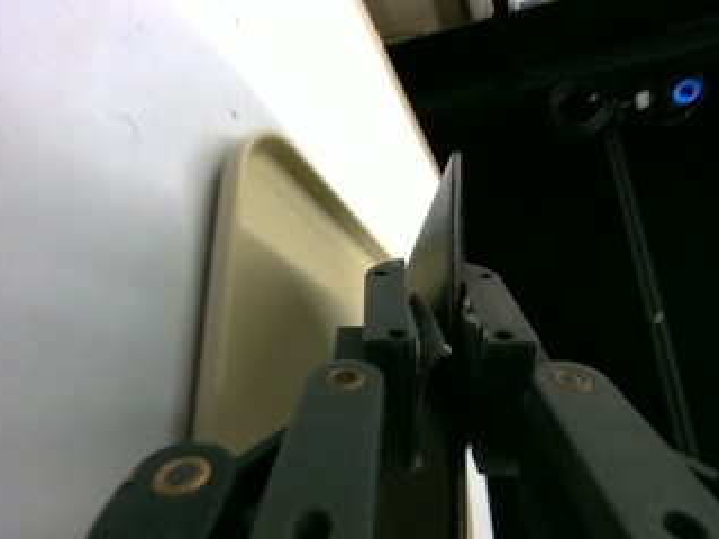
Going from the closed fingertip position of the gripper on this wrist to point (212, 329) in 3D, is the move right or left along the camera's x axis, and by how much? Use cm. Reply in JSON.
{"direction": "left", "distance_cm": 6.2}

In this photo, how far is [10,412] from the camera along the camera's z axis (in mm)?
104

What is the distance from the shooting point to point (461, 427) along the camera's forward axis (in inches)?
3.23

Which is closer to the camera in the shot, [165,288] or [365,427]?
[365,427]

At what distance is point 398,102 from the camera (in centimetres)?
48.6

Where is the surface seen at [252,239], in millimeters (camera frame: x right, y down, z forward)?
(-42, -12, 198)

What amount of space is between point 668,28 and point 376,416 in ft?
4.513

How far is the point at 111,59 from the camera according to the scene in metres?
0.142

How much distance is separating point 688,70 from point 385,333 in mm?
1413

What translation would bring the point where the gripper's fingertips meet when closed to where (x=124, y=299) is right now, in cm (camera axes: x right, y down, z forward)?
(-8.0, 0.1, 2.2)

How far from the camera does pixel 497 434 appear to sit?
0.078m

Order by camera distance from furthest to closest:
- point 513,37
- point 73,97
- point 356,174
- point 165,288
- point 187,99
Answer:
point 513,37, point 356,174, point 187,99, point 165,288, point 73,97

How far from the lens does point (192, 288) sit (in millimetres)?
161

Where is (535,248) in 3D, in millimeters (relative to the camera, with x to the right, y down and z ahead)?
(445, -54, 1204)

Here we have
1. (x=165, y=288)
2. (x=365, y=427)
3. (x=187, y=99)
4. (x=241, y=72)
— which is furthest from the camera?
(x=241, y=72)

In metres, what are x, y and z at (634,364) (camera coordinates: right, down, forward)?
(0.687, 0.238, 1.172)

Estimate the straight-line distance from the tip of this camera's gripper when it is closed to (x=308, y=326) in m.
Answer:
0.128

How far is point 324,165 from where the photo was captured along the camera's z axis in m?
0.282

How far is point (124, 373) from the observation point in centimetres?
13.2

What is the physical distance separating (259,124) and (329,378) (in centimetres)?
16.9

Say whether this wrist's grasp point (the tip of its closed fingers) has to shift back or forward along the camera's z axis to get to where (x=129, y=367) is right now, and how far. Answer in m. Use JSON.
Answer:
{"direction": "forward", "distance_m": 0.021}

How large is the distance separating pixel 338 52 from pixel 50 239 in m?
0.261

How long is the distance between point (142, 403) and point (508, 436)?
0.332 ft

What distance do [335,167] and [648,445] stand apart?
0.260 m

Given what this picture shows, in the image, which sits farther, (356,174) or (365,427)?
(356,174)

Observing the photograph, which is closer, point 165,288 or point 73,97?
point 73,97

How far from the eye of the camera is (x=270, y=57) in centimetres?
23.7
